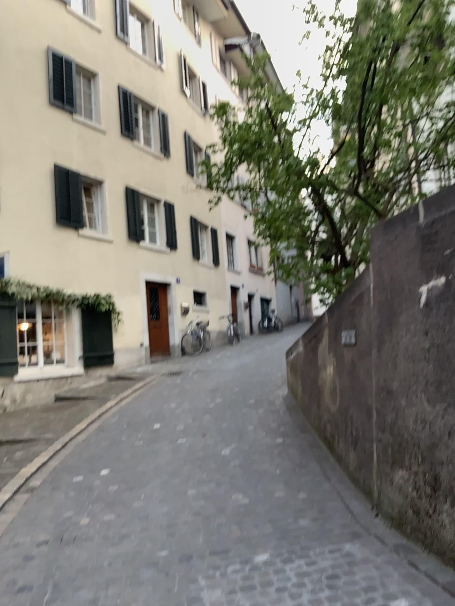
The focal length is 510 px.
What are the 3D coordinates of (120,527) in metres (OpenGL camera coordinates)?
(-0.81, -1.72, -3.86)

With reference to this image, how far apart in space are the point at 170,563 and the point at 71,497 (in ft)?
5.88

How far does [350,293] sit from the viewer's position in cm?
451

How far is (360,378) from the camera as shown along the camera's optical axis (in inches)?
160

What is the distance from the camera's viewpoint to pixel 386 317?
11.9ft

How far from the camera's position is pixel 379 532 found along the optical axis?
3.38m

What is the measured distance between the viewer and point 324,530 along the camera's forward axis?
3492 mm

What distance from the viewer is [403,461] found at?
3.32 m

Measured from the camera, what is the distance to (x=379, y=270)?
12.3 feet

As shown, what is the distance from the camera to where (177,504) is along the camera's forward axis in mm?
4211

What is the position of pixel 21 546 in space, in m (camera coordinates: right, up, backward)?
(-1.51, -1.79, -3.71)

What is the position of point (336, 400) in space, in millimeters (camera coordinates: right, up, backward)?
(1016, -930, -4785)

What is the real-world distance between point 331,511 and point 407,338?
1.45 m

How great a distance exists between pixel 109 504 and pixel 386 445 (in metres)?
2.39

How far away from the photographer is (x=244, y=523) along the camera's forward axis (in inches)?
147
